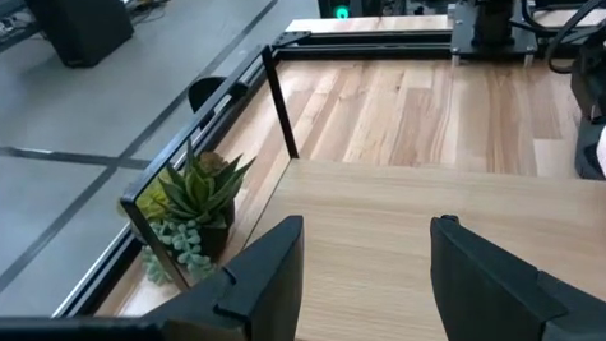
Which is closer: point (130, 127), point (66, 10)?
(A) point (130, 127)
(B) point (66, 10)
(A) point (130, 127)
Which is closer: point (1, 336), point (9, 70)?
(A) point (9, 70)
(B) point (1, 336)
(B) point (1, 336)
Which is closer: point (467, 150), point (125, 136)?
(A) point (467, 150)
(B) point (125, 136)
(A) point (467, 150)
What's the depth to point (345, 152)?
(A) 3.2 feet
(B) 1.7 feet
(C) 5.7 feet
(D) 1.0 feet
(B) 1.7 feet
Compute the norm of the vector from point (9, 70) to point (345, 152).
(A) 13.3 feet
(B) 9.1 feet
(A) 13.3 feet
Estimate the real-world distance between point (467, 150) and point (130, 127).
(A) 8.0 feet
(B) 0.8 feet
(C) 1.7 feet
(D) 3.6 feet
(A) 8.0 feet
